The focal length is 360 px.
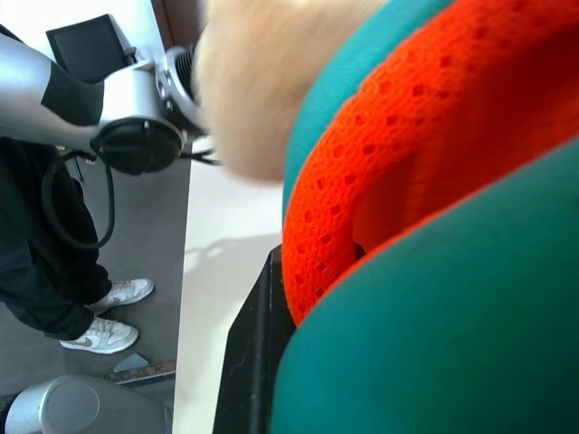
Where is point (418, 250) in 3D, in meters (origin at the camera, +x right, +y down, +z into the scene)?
(0.020, 0.005, 0.053)

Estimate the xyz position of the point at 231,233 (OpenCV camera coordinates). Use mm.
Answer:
(-61, 19, 406)

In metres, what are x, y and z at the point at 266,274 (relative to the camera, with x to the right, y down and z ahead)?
(-0.004, 0.012, 0.074)

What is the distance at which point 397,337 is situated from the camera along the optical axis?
0.053 metres

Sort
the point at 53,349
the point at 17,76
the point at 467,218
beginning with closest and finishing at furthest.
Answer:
the point at 467,218 < the point at 17,76 < the point at 53,349

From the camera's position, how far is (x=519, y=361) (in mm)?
53

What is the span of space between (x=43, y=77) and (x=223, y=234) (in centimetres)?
22.1

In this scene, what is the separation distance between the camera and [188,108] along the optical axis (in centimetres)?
26.7

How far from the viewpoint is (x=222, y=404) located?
0.062 metres

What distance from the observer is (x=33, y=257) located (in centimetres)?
80.2

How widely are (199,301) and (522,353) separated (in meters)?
0.322

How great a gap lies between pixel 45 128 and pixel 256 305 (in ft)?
0.901

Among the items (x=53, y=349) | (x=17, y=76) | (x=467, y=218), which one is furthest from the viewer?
(x=53, y=349)

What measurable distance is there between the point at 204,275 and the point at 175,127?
15.7 cm

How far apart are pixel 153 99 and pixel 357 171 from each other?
0.832 ft

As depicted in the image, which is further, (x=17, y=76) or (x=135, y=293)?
(x=135, y=293)

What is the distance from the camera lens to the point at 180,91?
0.259 metres

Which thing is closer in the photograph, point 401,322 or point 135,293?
point 401,322

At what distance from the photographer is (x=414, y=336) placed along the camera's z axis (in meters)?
0.052

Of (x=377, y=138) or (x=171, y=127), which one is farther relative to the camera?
(x=171, y=127)

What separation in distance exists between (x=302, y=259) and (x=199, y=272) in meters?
0.326

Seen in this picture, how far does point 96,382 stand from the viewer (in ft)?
1.191

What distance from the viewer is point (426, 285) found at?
5.2 cm
